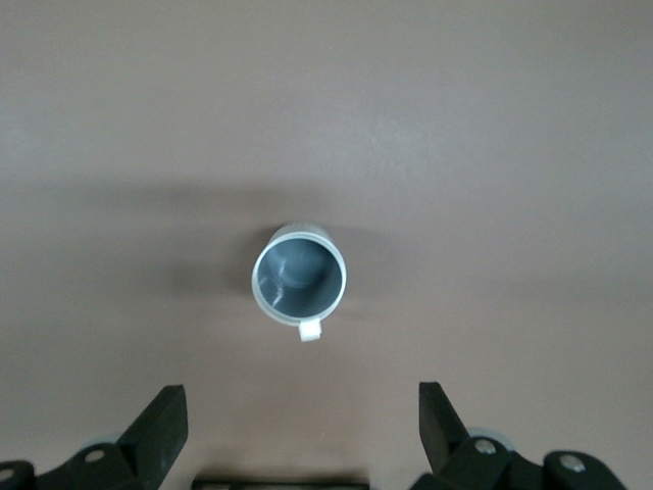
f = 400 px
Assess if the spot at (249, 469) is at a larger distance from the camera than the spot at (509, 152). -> yes
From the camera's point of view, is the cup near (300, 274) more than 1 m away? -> no
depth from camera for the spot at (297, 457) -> 0.494 m or so.
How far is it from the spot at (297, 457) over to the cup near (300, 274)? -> approx 0.240 m
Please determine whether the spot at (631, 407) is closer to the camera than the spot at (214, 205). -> no
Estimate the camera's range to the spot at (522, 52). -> About 0.408 m.
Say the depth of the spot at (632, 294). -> Roughly 0.470 m.
